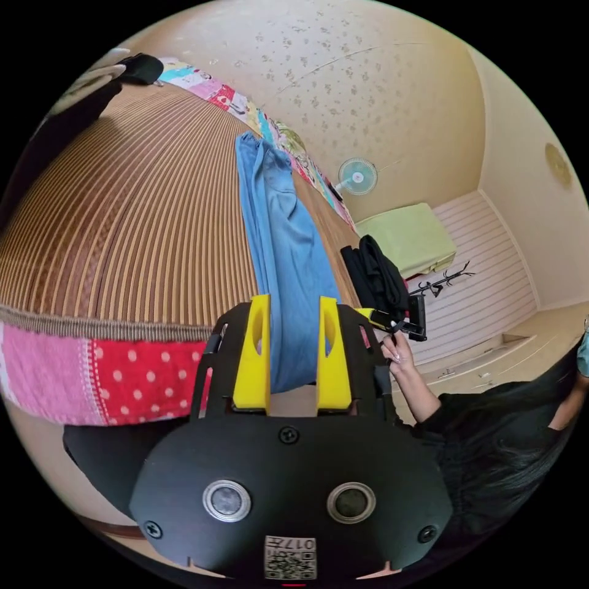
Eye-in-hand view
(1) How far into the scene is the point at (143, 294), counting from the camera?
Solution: 12.6 centimeters
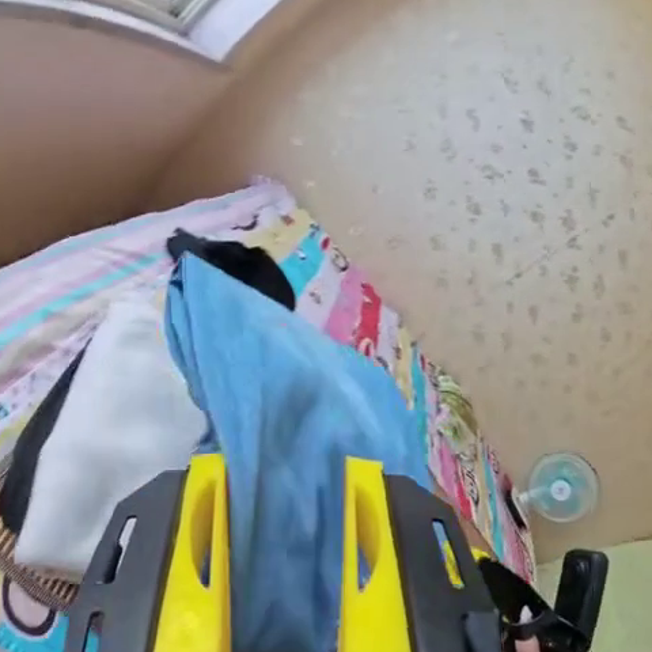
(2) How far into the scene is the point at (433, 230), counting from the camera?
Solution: 167.6 centimeters
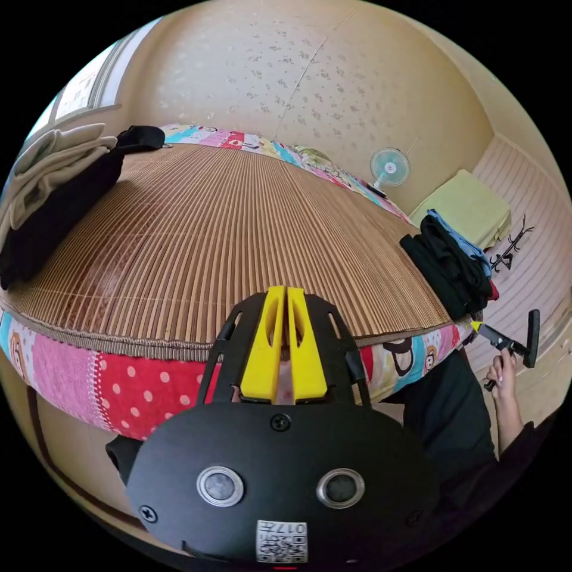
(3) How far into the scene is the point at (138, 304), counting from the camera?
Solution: 12.3 centimeters
